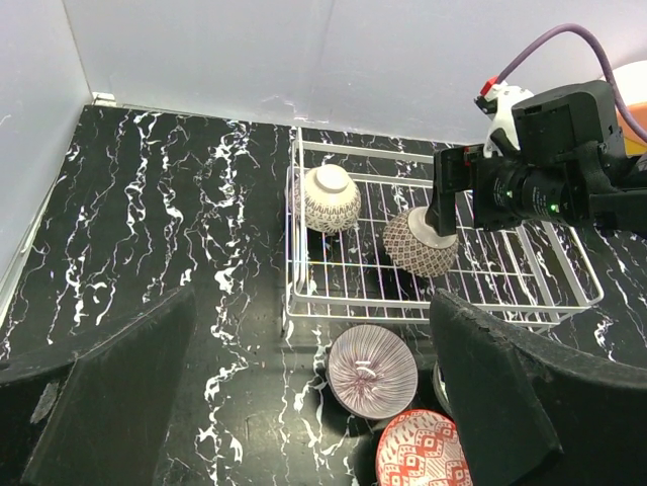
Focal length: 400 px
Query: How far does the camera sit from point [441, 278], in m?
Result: 0.635 m
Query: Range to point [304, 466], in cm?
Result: 44.6 cm
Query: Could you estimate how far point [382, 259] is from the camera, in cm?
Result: 63.4 cm
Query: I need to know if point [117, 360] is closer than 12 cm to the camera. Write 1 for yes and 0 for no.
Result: 1
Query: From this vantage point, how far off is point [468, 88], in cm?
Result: 75.6 cm
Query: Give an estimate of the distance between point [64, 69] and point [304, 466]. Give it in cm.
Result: 67.6 cm
